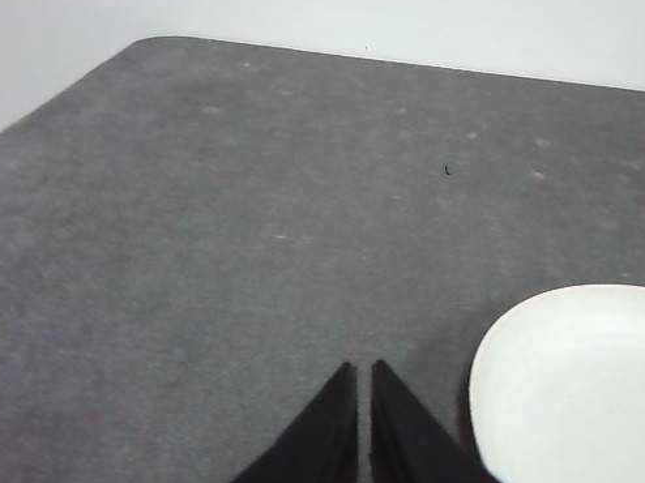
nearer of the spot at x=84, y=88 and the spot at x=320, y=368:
spot at x=320, y=368
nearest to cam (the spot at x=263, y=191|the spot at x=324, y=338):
spot at x=324, y=338
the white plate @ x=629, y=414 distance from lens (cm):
27.6
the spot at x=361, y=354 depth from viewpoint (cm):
30.0
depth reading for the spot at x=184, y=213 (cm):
39.7
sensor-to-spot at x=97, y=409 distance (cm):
26.3
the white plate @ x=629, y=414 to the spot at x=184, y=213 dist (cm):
28.5
